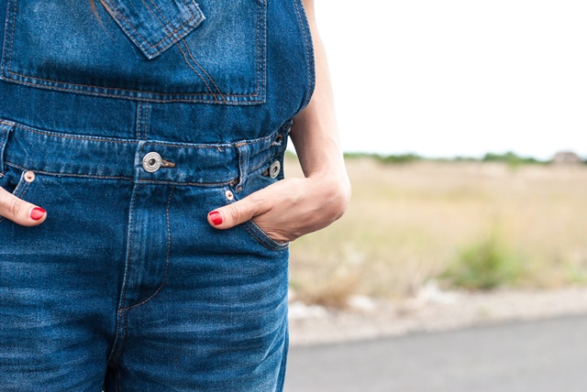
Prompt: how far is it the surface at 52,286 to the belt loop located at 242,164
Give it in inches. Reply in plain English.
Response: The distance from the surface at 52,286 to the belt loop located at 242,164 is 8.9in.

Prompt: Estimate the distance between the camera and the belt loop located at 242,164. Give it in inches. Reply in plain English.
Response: The distance between the lens and the belt loop located at 242,164 is 41.8in.

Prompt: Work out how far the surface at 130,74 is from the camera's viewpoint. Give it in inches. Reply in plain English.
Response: The z-distance from the camera to the surface at 130,74 is 39.8in.

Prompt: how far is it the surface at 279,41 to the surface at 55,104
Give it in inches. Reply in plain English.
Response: In the real scene, the surface at 279,41 and the surface at 55,104 are separated by 9.6in, point to point.

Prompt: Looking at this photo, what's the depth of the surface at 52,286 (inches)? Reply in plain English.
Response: The range from the camera to the surface at 52,286 is 38.9in.

